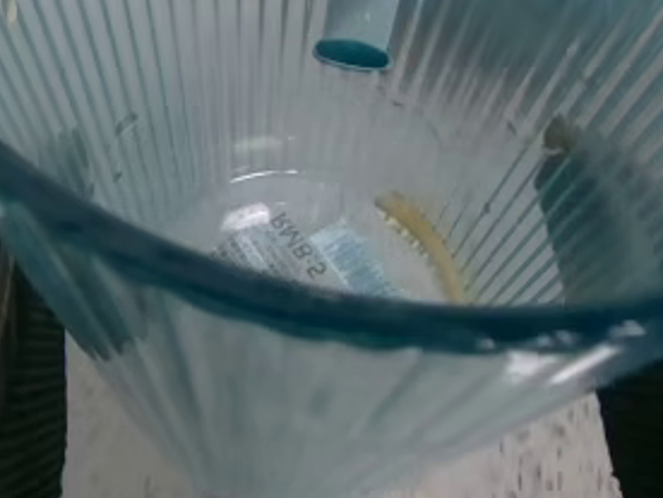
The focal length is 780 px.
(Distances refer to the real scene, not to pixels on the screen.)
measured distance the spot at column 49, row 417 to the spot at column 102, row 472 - 15 centimeters.
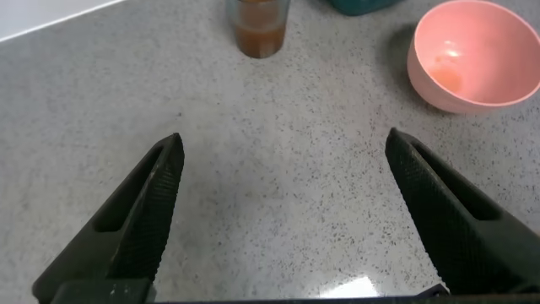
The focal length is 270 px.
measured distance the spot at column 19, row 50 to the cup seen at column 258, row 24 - 37 centimeters.
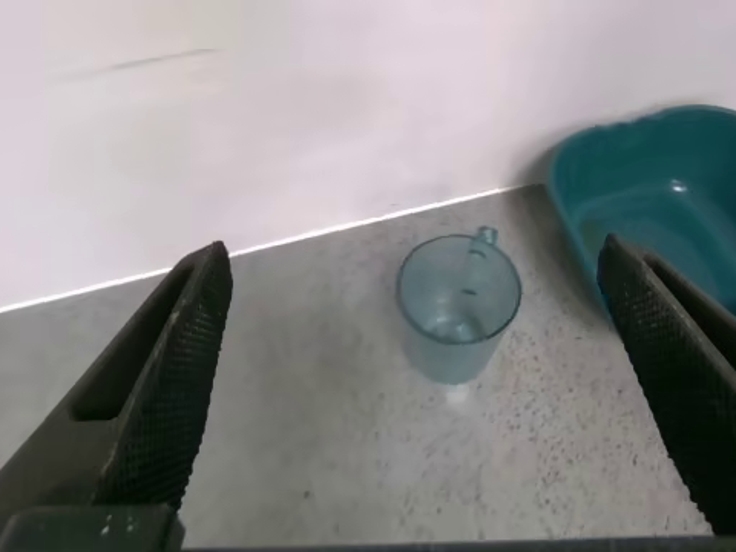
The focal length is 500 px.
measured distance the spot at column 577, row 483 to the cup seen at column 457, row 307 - 16 centimeters.
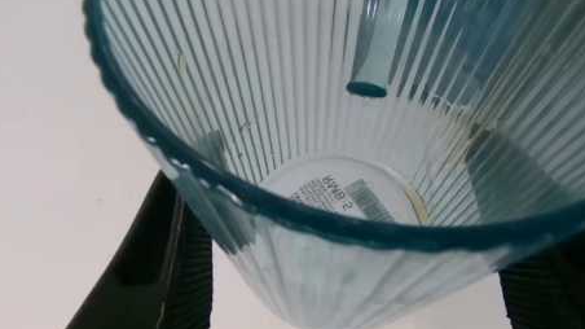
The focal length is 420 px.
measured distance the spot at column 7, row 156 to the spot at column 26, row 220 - 8 centimeters.
